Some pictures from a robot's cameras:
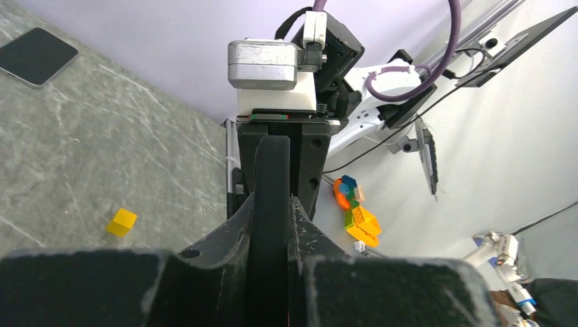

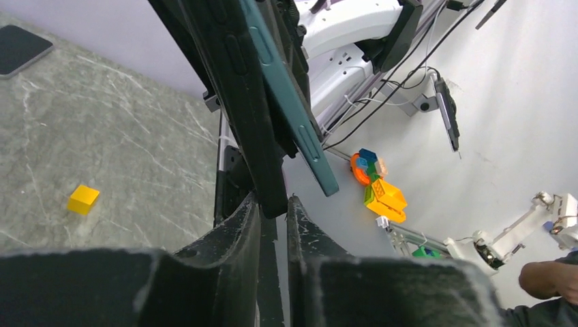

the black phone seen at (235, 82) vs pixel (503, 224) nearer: The black phone seen at (235, 82)
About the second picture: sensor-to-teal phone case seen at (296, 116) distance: 10.2 centimeters
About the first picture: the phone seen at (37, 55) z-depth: 47.8 centimeters
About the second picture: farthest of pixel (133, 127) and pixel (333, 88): Pixel (133, 127)
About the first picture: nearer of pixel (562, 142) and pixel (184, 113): Pixel (184, 113)
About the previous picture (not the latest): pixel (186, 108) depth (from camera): 71.9 centimeters
